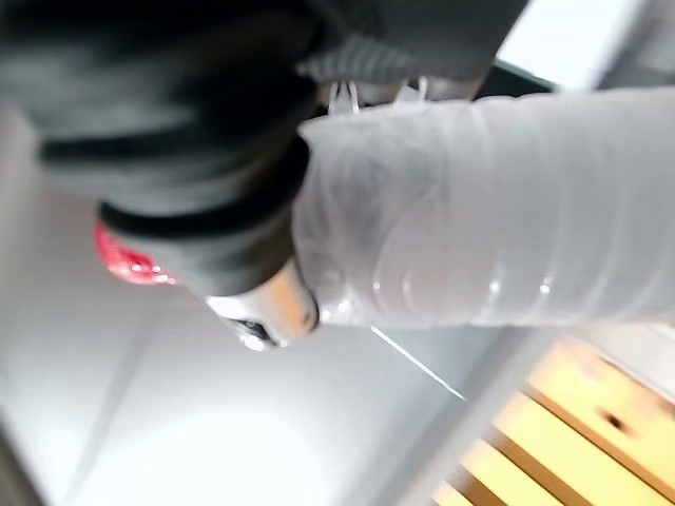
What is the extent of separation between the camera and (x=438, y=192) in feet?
0.33

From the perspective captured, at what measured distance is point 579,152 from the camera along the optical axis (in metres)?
0.09

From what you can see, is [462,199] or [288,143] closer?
[288,143]

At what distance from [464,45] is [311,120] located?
1.75 inches

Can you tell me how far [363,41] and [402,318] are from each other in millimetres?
78

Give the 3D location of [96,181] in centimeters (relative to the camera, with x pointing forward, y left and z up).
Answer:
(6.0, 4.1, 1.6)

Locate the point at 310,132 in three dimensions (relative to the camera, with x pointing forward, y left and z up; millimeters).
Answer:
(100, 3, 41)

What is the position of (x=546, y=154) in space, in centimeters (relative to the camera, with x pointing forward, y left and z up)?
(9.1, -6.1, 3.1)

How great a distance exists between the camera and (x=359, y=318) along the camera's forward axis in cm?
11.2

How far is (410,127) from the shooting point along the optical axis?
0.333 ft

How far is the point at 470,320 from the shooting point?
0.11 meters

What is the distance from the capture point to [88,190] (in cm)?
6.3

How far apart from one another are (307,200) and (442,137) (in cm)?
4.7

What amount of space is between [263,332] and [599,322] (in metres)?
0.11

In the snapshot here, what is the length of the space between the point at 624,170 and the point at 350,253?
0.263ft

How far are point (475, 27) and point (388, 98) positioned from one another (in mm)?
54

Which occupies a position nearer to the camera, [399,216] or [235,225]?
[235,225]

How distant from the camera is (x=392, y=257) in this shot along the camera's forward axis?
0.318ft

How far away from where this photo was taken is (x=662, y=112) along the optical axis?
0.287 feet

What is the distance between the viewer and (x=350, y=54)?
0.233 ft

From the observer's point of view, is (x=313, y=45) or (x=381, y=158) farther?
(x=381, y=158)
